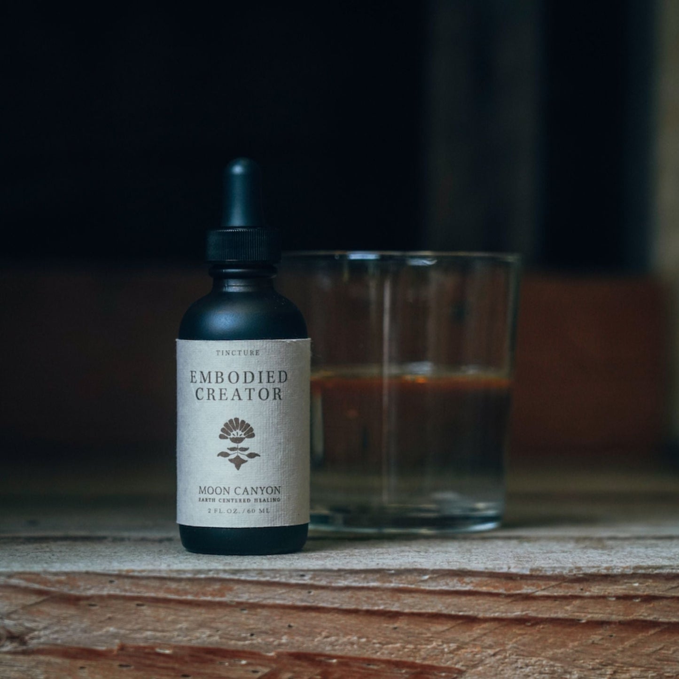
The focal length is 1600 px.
real length of the dark glass bottle at pixel <240, 322> (centimeters) = 11
the dark glass bottle at pixel <240, 322> est. width (centimeters) = 4
the glass rim span (centimeters) = 8
the tincture bottle at pixel <242, 392> - width (centimeters) = 4
the black dropper cap width across (centimeters) = 2
width (the clear glass tumbler) (centimeters) = 9
the black dropper cap major axis length (centimeters) = 3
